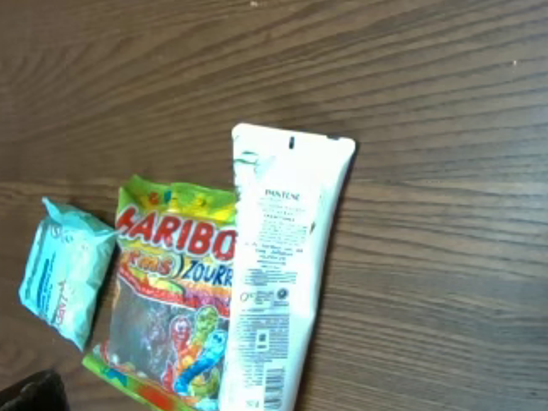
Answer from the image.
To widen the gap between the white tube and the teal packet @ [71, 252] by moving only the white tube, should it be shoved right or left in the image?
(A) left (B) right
B
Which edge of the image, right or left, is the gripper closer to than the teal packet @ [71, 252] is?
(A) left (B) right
B
